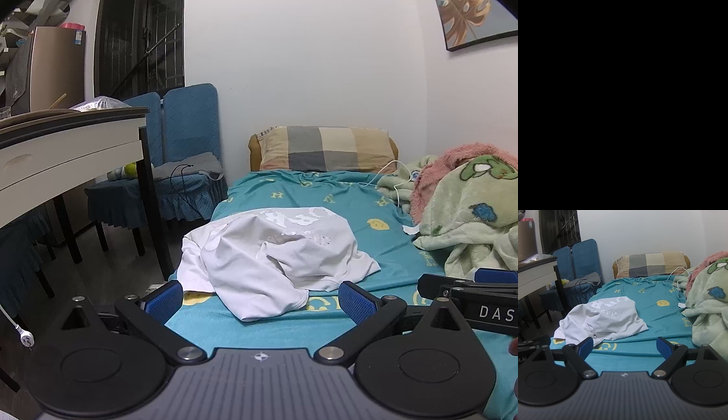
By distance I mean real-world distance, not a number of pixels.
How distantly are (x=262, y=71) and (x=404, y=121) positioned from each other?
0.932 meters

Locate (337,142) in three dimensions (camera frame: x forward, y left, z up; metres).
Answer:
(1.124, -0.380, 0.416)

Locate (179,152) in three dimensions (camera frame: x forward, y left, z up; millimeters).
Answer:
(1449, 528, 465)

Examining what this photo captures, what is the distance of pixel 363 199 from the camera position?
2.627ft

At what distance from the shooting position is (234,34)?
115.7cm

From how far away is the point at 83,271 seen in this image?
112.2cm

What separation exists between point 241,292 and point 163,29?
6.190 feet

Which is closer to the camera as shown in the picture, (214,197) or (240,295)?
(240,295)

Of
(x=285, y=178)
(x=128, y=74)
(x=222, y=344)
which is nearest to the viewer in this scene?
(x=222, y=344)

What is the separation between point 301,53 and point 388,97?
0.593 m

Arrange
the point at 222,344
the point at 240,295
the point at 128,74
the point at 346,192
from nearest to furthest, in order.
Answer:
1. the point at 222,344
2. the point at 240,295
3. the point at 346,192
4. the point at 128,74

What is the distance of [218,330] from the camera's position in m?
0.319

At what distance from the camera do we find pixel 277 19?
1.078 metres

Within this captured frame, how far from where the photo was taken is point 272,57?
1.200 m

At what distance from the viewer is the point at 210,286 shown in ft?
1.312

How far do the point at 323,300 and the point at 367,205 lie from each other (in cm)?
48.6

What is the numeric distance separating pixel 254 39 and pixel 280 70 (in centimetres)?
27.0

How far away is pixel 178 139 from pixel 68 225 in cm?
89.3

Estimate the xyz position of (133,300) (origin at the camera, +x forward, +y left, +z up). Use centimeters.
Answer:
(9.2, 5.6, -3.3)

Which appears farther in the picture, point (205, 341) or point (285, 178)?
point (285, 178)

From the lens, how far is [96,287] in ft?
3.324

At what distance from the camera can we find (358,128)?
1.171m

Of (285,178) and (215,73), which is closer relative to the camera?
(285,178)
